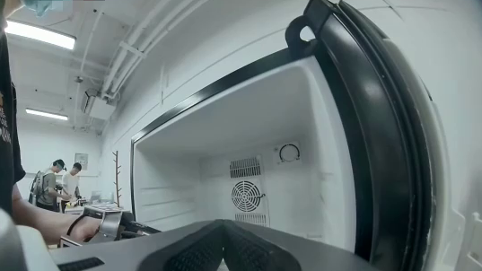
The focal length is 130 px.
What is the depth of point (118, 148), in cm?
225.9
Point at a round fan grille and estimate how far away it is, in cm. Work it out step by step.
Pixel: (247, 196)
Edge pixels: (246, 181), (246, 211)
Size in the image = 211 - 181 = 30 px
Physical size ≈ 7.7 cm
Distance from the camera = focal length · physical size / size in the image = 130 · 7.7 / 30 = 33.4 cm
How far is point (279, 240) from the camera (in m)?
0.07
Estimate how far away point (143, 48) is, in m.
1.30
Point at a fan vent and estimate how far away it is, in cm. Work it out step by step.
Pixel: (249, 166)
Edge pixels: (229, 170), (260, 165)
Size in the image = √((260 - 229)² + (170 - 165)²) = 31 px
Physical size ≈ 8.5 cm
Distance from the camera = focal length · physical size / size in the image = 130 · 8.5 / 31 = 35.6 cm
